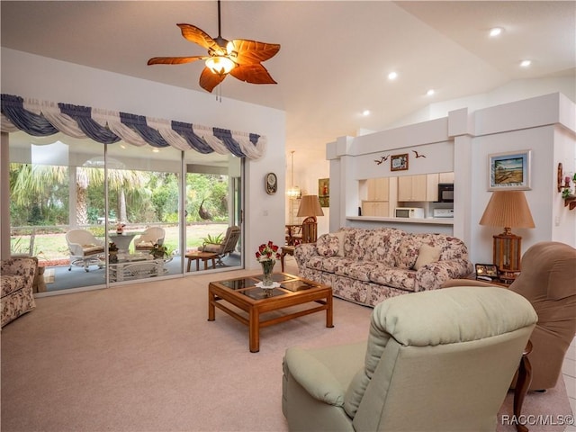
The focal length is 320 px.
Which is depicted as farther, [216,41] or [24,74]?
[24,74]

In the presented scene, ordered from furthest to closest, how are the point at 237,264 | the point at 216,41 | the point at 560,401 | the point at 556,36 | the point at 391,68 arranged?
the point at 237,264, the point at 391,68, the point at 556,36, the point at 216,41, the point at 560,401

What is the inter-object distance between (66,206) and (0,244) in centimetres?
85

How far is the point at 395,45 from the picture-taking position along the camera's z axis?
4.57 m

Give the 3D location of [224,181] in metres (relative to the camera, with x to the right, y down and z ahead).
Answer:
(-1.20, -0.65, 6.07)

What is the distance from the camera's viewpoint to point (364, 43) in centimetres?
445

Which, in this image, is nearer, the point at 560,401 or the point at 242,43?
the point at 560,401

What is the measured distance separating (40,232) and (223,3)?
3.76 m

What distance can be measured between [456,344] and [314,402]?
704 mm

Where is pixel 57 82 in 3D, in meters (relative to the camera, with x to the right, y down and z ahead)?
(-3.09, -1.79, 4.31)

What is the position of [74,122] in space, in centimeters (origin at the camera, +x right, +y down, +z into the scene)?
(-282, -123, 425)

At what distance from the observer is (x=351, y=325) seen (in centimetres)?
329

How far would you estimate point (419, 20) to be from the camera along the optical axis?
4.07m

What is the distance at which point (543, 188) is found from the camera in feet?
12.0

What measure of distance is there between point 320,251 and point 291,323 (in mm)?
1559

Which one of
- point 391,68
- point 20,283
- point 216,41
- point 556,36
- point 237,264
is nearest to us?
point 216,41

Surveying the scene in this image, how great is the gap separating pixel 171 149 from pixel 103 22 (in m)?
2.05

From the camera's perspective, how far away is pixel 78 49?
13.4 feet

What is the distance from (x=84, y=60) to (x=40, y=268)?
2.83 meters

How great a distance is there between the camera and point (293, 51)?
14.7 ft

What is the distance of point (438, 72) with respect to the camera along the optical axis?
545 cm

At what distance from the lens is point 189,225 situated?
566cm
